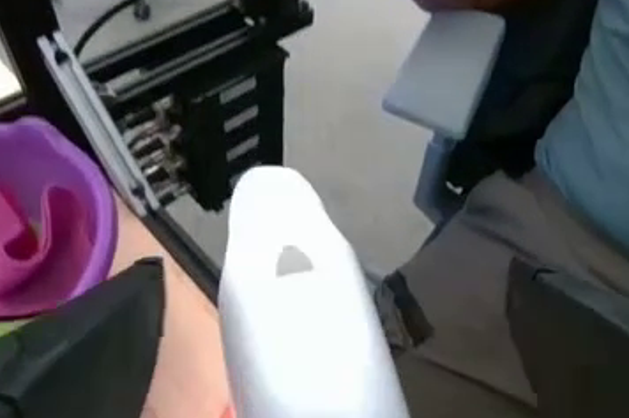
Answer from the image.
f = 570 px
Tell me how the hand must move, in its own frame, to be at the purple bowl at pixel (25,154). 15.3 centimetres to the left / 3.7 centimetres down / 19.9 centimetres forward
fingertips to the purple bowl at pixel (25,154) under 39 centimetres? yes
